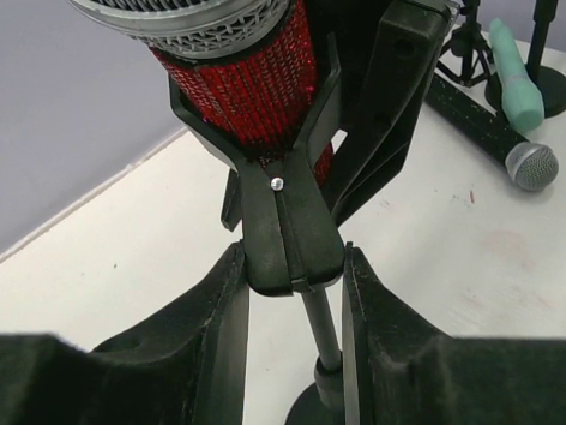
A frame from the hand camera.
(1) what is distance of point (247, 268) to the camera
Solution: roughly 13.1 centimeters
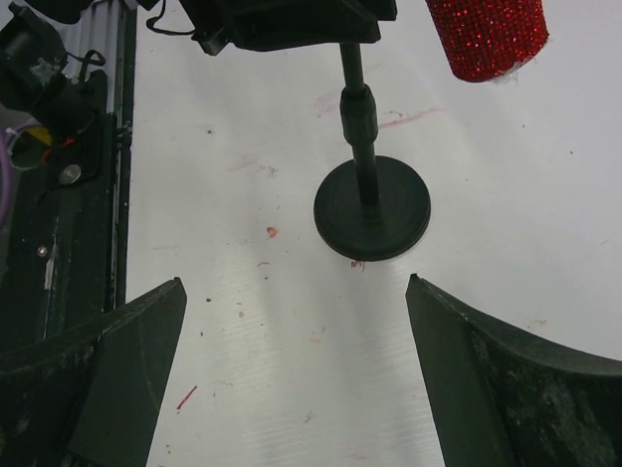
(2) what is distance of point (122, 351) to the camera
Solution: roughly 10.0 centimeters
